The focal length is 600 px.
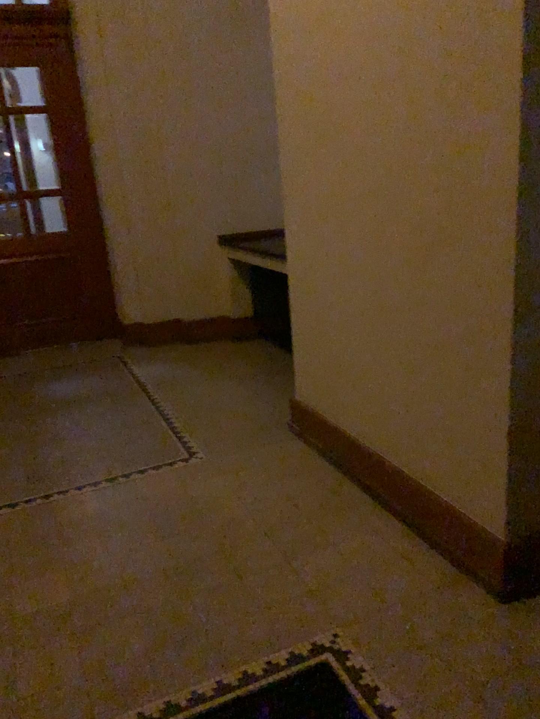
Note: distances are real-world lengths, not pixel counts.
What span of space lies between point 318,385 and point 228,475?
26.7 inches

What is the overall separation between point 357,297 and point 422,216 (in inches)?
23.2

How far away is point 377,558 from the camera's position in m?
2.31

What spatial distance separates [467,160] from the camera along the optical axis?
1.87 meters

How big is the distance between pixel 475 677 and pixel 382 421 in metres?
1.11

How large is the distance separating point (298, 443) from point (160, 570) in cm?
121

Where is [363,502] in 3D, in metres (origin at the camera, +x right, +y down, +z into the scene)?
(0.43, 0.69, 2.72)

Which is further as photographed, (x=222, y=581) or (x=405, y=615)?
(x=222, y=581)

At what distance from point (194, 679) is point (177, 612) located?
31 cm

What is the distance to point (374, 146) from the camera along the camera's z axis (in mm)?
2322

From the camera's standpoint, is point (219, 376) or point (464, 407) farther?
point (219, 376)

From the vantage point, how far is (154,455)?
3.33m

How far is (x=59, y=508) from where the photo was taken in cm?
286

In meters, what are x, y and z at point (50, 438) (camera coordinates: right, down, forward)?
(-1.33, 0.53, 3.67)

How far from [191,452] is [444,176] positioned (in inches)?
80.0

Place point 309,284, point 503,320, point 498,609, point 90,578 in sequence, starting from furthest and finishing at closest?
point 309,284 > point 90,578 > point 498,609 > point 503,320

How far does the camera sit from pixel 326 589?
2.16 meters

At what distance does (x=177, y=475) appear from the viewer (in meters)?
3.09

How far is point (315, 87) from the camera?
2648mm

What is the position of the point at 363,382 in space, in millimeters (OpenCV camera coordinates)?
(431, 139, 2746)

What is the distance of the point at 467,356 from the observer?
205 cm

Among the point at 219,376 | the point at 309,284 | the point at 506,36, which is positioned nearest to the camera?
the point at 506,36

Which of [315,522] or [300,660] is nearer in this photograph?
[300,660]
